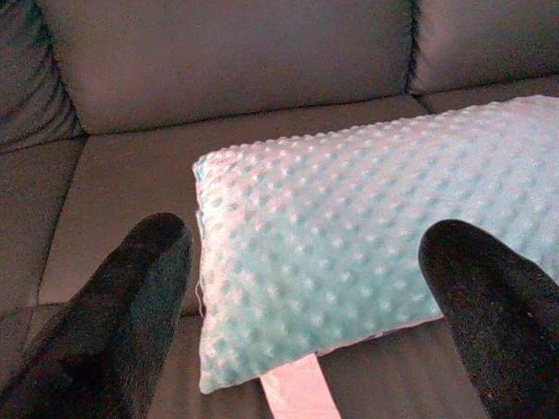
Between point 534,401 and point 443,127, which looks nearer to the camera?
point 534,401

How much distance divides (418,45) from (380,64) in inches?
2.73

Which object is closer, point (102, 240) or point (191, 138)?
point (102, 240)

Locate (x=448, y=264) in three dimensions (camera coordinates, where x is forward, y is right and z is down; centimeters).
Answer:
(8.9, 4.1, 1.3)

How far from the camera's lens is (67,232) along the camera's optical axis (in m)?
0.451

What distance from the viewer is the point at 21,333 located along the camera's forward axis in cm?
37.2

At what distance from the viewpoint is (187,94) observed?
544 mm

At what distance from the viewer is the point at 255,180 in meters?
0.340

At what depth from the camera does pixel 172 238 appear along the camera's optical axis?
8.7cm

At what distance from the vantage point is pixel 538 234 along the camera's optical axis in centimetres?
29.4

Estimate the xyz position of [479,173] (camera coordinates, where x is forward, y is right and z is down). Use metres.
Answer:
(0.321, 0.174, -0.031)

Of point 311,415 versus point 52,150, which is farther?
point 52,150

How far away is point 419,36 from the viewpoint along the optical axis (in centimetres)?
57.0

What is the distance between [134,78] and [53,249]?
0.851ft

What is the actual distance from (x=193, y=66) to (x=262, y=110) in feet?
0.379

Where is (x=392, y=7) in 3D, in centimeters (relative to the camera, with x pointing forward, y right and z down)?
(54.0, 16.6, -29.5)

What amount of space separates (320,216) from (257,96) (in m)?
0.312

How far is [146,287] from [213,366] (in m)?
0.238

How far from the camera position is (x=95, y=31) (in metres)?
0.516

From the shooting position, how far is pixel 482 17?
54.2 cm

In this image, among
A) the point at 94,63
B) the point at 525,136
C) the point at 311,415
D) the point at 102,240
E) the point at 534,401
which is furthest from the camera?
the point at 94,63

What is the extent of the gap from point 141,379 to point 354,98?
1.883 ft

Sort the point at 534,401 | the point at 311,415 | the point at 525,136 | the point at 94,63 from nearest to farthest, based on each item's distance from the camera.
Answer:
the point at 534,401 → the point at 311,415 → the point at 525,136 → the point at 94,63
